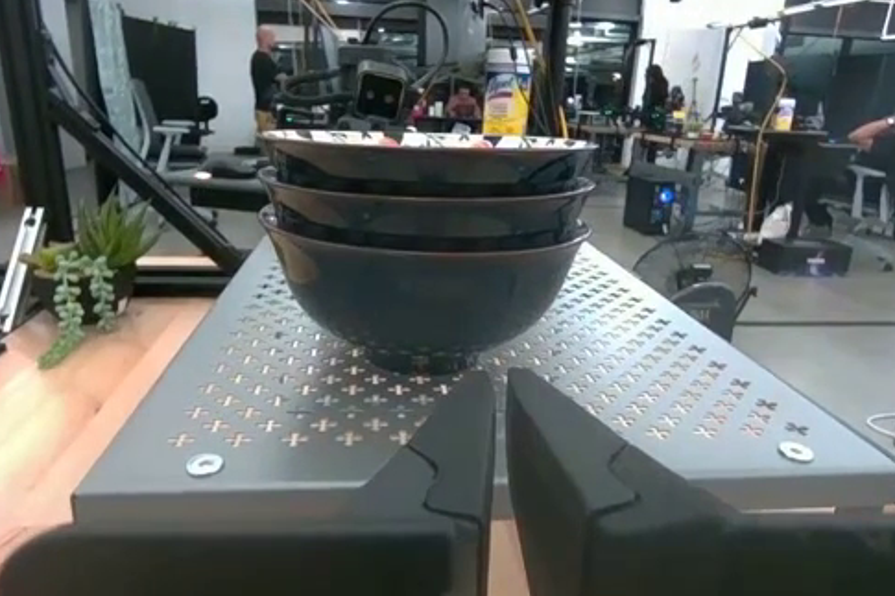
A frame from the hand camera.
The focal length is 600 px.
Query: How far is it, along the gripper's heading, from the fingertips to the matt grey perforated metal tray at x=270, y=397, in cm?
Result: 7.7 cm
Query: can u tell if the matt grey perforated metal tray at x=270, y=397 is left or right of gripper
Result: Left
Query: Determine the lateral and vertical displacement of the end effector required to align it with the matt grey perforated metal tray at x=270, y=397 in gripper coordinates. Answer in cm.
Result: Left 6.8 cm; down 4.6 cm
